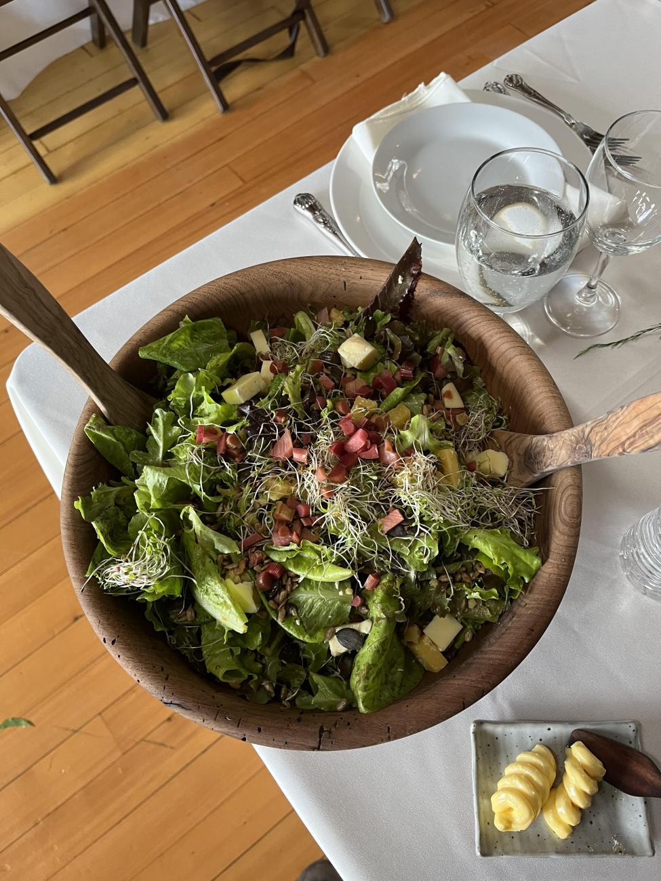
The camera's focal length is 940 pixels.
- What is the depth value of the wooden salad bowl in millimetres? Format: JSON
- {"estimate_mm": 671}
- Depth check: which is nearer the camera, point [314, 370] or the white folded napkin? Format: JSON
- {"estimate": "point [314, 370]"}
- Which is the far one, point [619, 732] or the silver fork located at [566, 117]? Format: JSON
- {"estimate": "silver fork located at [566, 117]"}
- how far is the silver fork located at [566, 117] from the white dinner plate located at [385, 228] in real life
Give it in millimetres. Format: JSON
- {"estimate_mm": 221}
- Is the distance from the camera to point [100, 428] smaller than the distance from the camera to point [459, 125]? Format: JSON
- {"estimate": true}
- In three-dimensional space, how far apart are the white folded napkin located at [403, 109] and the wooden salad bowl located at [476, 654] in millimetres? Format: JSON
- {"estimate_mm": 532}
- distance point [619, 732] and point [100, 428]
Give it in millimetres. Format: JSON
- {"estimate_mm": 452}
